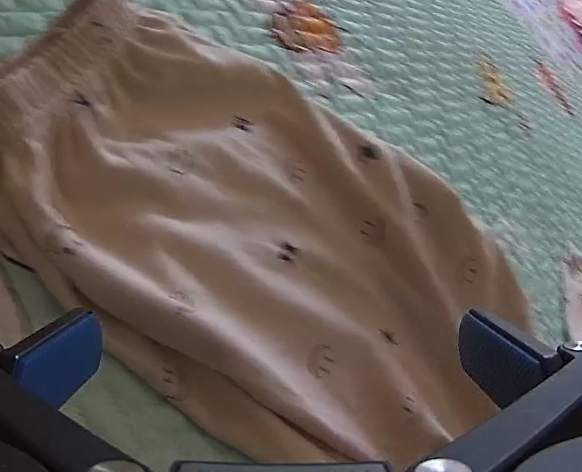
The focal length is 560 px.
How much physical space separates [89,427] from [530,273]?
1.348 feet

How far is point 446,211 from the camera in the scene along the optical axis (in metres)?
0.34

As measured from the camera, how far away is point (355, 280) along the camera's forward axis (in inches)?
11.68

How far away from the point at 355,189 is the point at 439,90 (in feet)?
0.88

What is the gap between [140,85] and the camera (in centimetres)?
24.4

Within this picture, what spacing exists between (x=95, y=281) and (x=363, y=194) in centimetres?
16.7

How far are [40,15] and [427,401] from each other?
0.978 feet

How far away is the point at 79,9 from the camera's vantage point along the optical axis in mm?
230

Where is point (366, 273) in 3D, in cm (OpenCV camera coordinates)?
(4.1, 2.1, 30.3)

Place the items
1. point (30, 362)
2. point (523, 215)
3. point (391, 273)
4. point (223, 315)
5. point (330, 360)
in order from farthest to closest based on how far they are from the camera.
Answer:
point (523, 215) → point (391, 273) → point (330, 360) → point (223, 315) → point (30, 362)

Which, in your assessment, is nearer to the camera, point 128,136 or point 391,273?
point 128,136

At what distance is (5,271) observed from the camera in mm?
189

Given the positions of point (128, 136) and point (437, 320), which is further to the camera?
point (437, 320)

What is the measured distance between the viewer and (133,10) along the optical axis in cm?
24.3

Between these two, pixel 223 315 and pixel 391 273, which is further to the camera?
pixel 391 273

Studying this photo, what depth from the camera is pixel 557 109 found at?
2.683 ft

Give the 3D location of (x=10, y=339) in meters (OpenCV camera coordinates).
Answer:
(-0.099, 0.039, 0.178)

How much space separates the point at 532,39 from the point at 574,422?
1051 mm

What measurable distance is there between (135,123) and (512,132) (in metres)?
0.51

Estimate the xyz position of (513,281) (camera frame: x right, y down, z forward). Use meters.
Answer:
(0.149, 0.033, 0.355)

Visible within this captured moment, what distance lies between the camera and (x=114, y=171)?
0.21 m

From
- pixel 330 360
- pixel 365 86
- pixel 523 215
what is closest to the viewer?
pixel 330 360

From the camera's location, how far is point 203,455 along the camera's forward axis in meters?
0.21
